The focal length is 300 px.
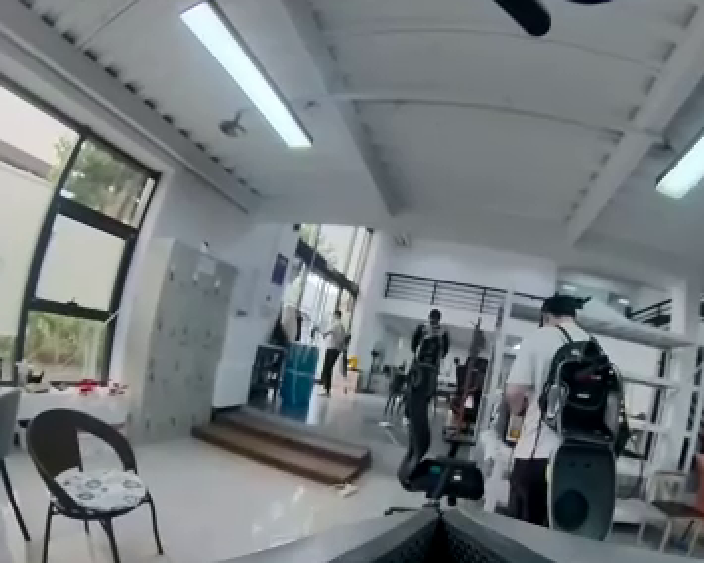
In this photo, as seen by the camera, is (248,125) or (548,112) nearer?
(548,112)

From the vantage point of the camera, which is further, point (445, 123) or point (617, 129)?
point (445, 123)

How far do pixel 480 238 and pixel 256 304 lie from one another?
310.4 centimetres

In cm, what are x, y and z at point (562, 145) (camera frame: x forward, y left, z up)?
(183.0, -141.2, 107.7)

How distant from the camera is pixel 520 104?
1.681 m

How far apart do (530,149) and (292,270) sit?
3938 mm

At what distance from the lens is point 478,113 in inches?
75.05

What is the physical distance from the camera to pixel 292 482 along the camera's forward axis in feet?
6.920

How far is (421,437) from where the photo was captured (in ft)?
5.512

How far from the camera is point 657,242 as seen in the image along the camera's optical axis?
2.146 m

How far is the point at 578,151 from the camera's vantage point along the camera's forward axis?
5.900 feet

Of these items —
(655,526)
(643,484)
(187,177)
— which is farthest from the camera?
(187,177)

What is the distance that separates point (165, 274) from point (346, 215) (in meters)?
1.934

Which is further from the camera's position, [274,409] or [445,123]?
[274,409]

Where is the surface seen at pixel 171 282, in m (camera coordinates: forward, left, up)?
(2.692, 1.621, 0.054)

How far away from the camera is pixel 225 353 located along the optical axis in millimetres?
3287

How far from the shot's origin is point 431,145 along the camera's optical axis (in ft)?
7.795

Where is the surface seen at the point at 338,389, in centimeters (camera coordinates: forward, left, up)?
(484.9, 28.1, -177.5)

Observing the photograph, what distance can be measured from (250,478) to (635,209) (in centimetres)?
400.3

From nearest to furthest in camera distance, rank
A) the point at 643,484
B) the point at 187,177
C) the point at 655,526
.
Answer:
the point at 655,526
the point at 643,484
the point at 187,177

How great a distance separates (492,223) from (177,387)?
3556 millimetres

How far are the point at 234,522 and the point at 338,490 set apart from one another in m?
0.896

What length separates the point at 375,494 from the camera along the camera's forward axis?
6.677 ft
